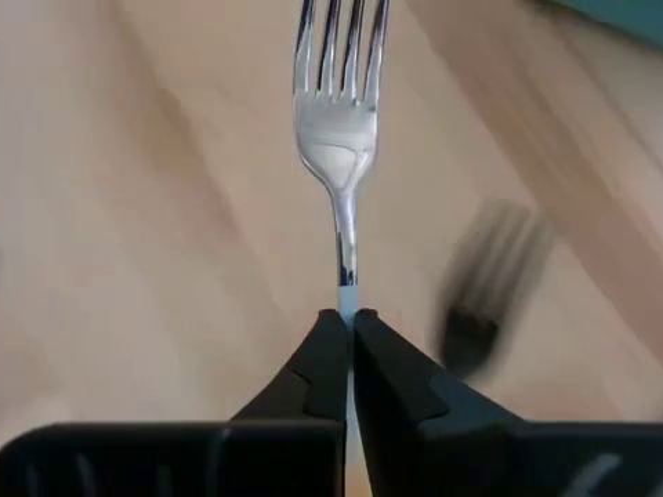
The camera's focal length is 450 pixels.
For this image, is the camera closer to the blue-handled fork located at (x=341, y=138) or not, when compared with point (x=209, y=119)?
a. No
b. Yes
b. Yes
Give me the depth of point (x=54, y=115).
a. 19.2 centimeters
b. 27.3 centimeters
a. 19.2 centimeters
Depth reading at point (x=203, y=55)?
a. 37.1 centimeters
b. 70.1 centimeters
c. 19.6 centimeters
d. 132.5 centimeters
c. 19.6 centimeters
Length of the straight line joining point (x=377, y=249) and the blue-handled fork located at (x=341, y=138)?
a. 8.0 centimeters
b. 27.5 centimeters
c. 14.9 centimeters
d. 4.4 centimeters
a. 8.0 centimeters
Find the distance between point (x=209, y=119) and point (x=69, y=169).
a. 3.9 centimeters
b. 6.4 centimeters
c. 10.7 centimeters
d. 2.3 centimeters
b. 6.4 centimeters
